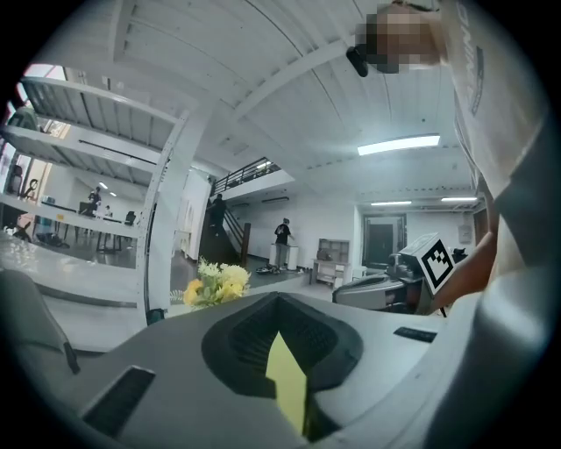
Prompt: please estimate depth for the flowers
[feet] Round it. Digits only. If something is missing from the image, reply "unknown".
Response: 1

